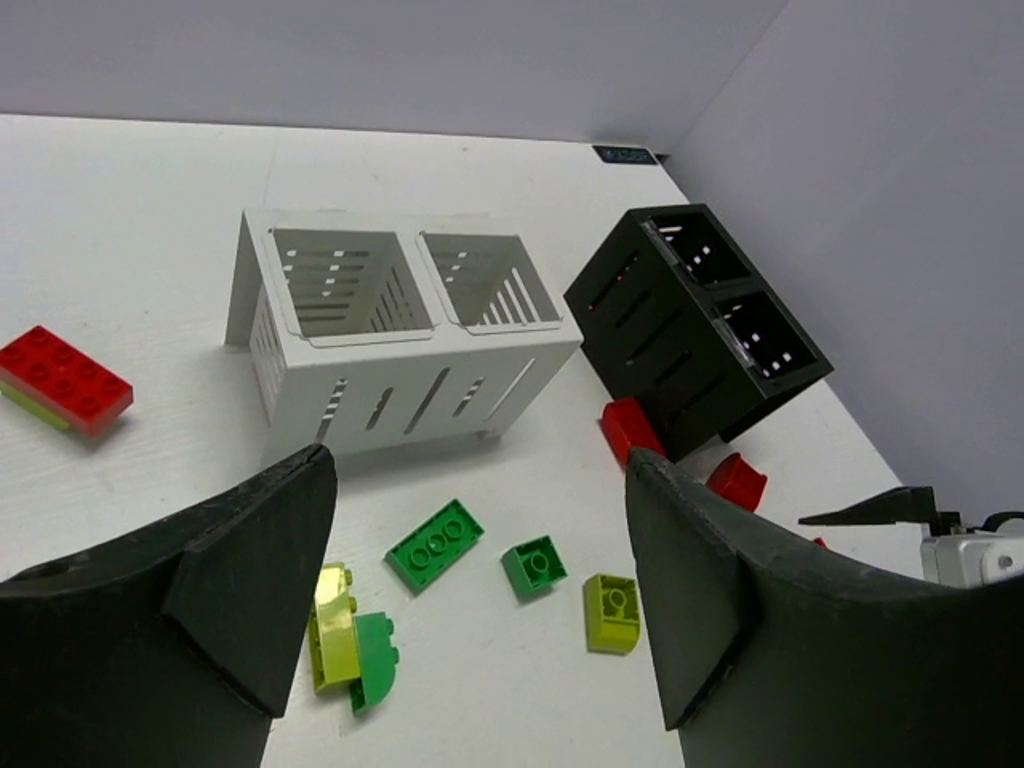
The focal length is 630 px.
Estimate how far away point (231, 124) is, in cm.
55.8
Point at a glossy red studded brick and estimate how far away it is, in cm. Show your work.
Pixel: (624, 423)
Opposite edges: (609, 443), (649, 423)
Size in pixels = sqrt((649 - 609)^2 + (443 - 423)^2) = 45 px
Physical size: about 3.9 cm
Depth = focal length * physical size / size in pixels = 630 * 3.9 / 45 = 54.6 cm
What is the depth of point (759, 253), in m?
0.840
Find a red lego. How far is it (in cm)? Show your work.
Pixel: (44, 368)
Opposite edges: (45, 408), (81, 353)
Size in pixels = sqrt((81 - 45)^2 + (408 - 353)^2) = 66 px
Physical size: about 3.5 cm
Depth = focal length * physical size / size in pixels = 630 * 3.5 / 66 = 33.4 cm
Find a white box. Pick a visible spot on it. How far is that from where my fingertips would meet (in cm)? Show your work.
Where the fingertips would meet: at (477, 460), depth: about 14.9 cm
White box: at (418, 360), depth: about 34.5 cm
Forward = object depth - fingertip depth = 34.5 - 14.9 = 19.6 cm
Right of the fingertips: about -3.9 cm
Down from the fingertips: about -3.3 cm
Distance = sqrt(forward^2 + right^2 + down^2) = sqrt(19.6^2 + (-3.9)^2 + (-3.3)^2) = 20.3 cm
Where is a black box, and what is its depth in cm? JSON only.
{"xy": [688, 332], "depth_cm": 49.3}
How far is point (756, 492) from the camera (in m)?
0.526
